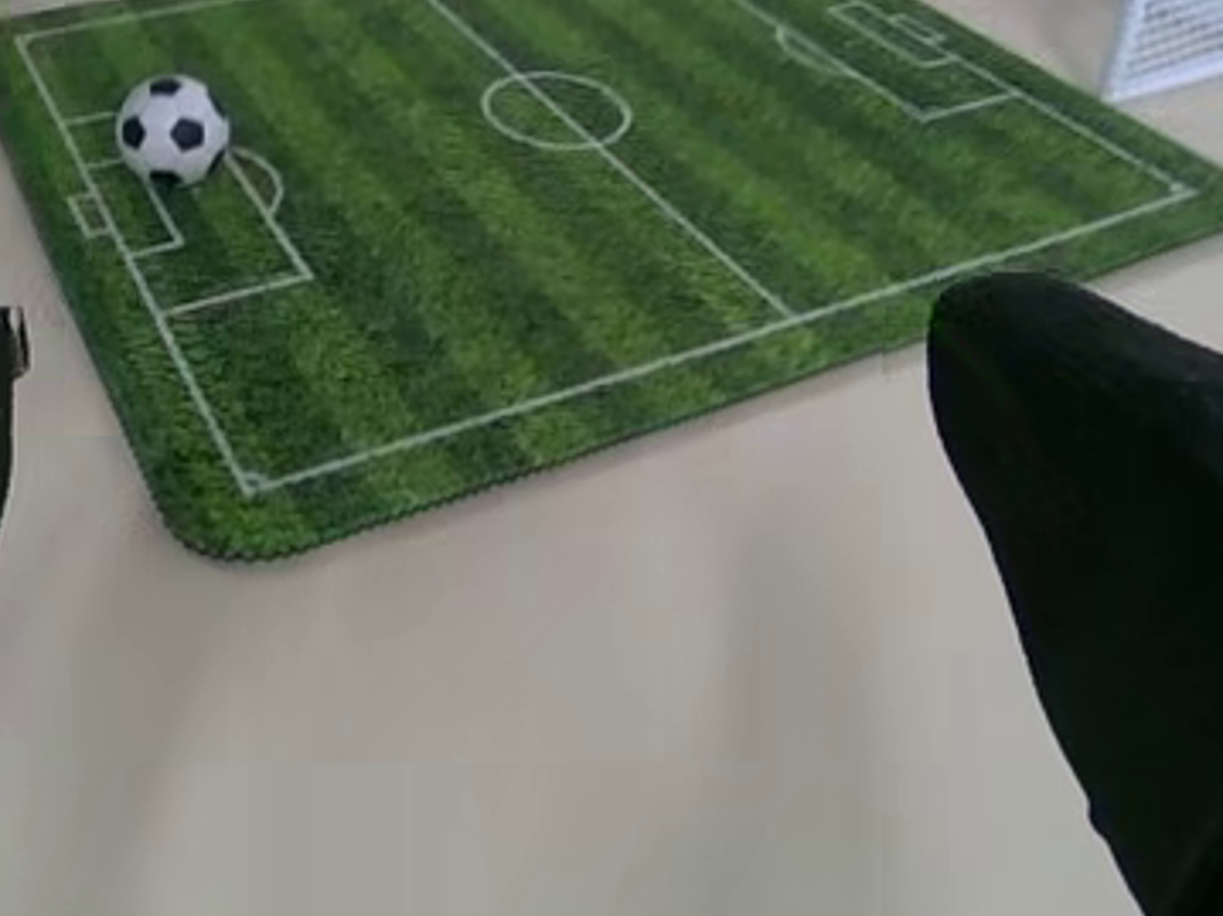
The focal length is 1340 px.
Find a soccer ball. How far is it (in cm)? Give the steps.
Pixel: (168, 127)
Endpoints: (117, 131), (229, 131)
Size in the image = 229 - 117 = 112 px
Physical size ≈ 2.3 cm
Depth = focal length × physical size / size in the image = 1340 × 2.3 / 112 = 27.5 cm
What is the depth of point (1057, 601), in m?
0.084
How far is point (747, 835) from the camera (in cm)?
15.8
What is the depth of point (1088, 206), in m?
0.273
